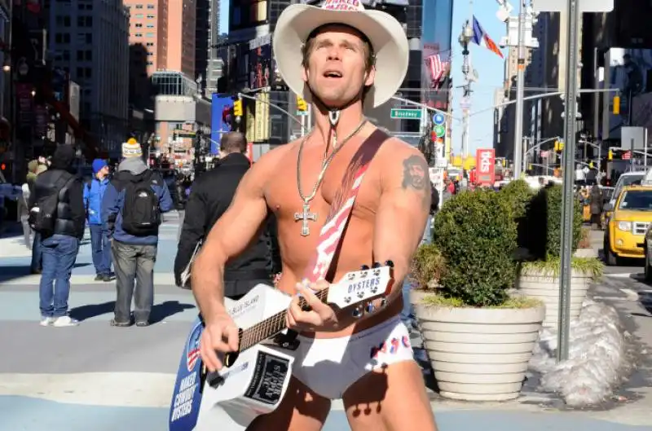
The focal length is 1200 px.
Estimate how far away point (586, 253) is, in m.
14.24
